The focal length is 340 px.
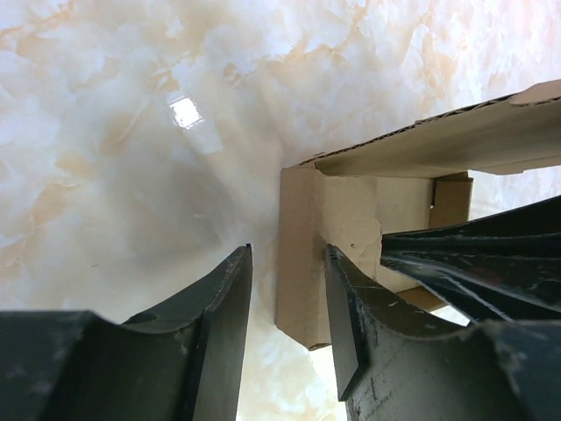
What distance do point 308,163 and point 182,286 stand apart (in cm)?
7.8

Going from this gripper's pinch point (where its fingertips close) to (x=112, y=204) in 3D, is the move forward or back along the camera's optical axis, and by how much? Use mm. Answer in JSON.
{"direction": "back", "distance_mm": 21}

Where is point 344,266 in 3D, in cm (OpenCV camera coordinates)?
(2.0, 1.9, 11.6)

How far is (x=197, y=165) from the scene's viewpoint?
145 mm

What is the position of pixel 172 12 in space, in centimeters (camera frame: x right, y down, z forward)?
(-4.4, -7.7, 13.2)

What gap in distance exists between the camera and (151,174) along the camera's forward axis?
135 mm

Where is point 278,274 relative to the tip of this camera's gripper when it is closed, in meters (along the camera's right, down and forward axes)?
(-0.004, 0.013, 0.026)

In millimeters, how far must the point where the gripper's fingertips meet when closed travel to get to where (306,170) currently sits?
38

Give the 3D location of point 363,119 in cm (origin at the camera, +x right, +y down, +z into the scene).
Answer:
(4.5, -5.3, 19.7)

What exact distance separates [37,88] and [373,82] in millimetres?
163

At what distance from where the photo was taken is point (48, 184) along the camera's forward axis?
116mm

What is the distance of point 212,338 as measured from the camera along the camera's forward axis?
0.245 ft

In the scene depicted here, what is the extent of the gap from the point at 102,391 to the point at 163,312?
0.040 m

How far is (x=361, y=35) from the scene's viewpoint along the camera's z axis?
18.9 cm

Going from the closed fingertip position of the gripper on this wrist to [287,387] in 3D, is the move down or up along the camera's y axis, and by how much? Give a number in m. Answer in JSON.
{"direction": "down", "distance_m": 0.078}

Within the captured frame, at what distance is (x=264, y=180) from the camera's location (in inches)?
6.47

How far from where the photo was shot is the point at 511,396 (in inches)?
1.17

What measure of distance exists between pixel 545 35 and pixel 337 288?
0.364m

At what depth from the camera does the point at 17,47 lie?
107 mm

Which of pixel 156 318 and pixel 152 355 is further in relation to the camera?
pixel 156 318

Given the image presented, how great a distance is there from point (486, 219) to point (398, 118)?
0.328 feet

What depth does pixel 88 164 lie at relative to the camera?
122 millimetres

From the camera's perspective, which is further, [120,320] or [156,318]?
[120,320]

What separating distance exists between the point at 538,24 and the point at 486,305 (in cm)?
30.0

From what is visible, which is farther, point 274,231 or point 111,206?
point 274,231

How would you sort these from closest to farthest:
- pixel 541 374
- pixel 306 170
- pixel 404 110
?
pixel 541 374 < pixel 306 170 < pixel 404 110

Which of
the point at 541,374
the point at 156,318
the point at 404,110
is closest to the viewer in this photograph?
the point at 541,374
